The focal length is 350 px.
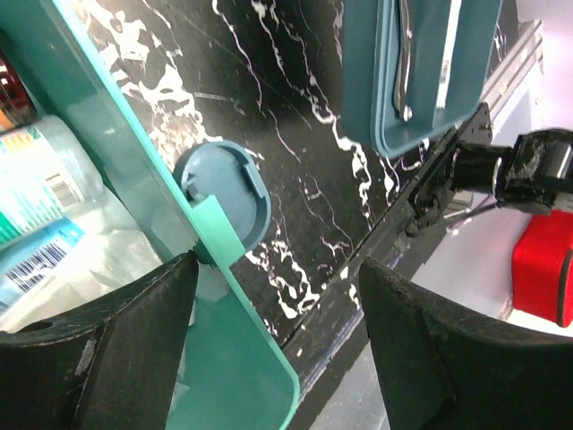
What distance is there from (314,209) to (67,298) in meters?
0.218

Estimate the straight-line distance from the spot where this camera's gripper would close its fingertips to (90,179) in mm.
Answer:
94

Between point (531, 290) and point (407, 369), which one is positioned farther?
point (531, 290)

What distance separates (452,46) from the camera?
25.7 centimetres

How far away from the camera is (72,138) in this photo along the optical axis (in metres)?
0.156

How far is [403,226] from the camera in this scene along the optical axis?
0.430m

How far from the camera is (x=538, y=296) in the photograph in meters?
0.722

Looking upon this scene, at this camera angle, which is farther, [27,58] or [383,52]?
[383,52]

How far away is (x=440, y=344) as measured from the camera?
0.071 meters

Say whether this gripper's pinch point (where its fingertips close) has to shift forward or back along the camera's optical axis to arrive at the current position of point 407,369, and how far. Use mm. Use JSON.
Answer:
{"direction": "back", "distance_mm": 59}

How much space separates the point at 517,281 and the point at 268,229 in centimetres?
69.2

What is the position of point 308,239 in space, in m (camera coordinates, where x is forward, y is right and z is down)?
(0.329, 0.026, 0.021)

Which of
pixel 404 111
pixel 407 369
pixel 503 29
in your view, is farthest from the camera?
pixel 503 29

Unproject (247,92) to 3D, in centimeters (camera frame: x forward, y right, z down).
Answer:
(25.6, -2.4, -9.1)

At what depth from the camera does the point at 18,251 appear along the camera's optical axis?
14.8 cm

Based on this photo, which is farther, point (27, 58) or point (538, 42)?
point (538, 42)

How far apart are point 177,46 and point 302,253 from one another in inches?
7.75

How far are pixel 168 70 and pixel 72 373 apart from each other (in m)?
0.199

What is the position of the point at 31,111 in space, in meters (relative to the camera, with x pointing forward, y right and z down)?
(0.159, -0.114, -0.049)

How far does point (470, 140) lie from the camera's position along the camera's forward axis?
1.564ft

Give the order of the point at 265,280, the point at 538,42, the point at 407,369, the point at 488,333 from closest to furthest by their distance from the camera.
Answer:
the point at 488,333, the point at 407,369, the point at 265,280, the point at 538,42

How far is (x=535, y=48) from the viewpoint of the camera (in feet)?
1.806

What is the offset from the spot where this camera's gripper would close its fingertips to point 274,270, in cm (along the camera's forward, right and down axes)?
(16.1, -0.3, 2.8)

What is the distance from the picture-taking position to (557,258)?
643mm

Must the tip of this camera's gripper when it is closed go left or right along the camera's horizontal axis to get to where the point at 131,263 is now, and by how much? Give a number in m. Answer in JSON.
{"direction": "left", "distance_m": 0.070}

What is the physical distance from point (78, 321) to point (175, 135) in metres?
0.171

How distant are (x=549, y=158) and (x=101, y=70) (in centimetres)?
41.7
